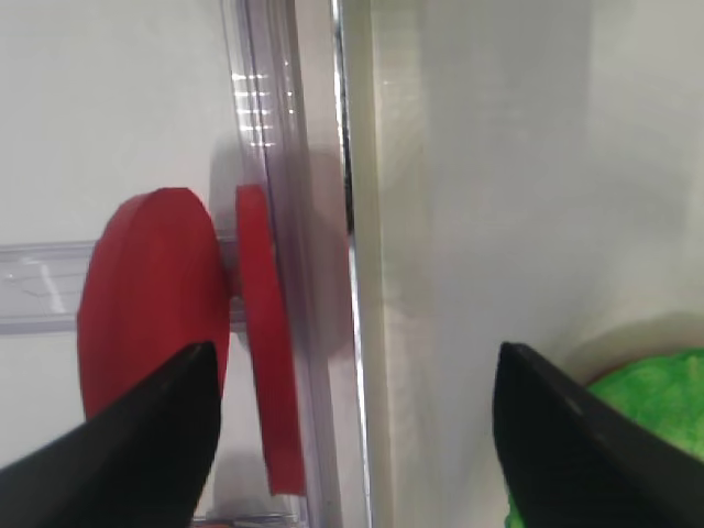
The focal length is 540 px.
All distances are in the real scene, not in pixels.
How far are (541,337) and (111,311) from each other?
0.486ft

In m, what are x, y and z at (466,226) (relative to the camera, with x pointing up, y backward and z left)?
(0.005, -0.187, -0.039)

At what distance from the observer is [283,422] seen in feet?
0.408

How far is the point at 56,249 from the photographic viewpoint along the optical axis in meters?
0.196

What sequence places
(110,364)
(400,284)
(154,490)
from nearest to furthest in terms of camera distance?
(154,490) → (110,364) → (400,284)

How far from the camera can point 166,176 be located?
7.34 inches

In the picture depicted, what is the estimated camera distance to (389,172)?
183mm

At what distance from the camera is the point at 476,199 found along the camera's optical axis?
0.184 metres

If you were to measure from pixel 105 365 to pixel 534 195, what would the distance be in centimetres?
13.8

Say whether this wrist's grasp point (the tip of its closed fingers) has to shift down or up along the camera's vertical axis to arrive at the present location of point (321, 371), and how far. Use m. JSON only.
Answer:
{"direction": "down", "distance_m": 0.023}

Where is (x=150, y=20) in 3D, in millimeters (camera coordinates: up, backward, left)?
(69, -171, 64)

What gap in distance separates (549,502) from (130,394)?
7.3 cm

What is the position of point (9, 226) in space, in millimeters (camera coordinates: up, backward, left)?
(5, -194, 123)

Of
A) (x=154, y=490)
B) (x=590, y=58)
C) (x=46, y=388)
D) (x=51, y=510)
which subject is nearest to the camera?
(x=51, y=510)

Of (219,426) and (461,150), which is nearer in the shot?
(219,426)

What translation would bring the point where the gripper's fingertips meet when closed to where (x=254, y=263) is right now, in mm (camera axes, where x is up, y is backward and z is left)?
(22, -4, 24)

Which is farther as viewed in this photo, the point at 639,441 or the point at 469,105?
the point at 469,105

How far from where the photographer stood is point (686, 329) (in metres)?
0.195

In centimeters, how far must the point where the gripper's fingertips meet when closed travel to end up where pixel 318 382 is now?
9.4

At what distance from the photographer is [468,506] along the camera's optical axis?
0.740 ft

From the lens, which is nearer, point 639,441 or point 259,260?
point 639,441

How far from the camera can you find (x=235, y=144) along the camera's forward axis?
0.182 metres

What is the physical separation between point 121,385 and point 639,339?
173 millimetres

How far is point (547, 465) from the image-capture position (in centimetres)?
9.2

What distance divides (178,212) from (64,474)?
0.291 feet

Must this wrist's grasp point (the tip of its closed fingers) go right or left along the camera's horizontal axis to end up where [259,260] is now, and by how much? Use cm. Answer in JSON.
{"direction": "left", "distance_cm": 2.3}

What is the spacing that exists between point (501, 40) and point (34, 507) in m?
0.163
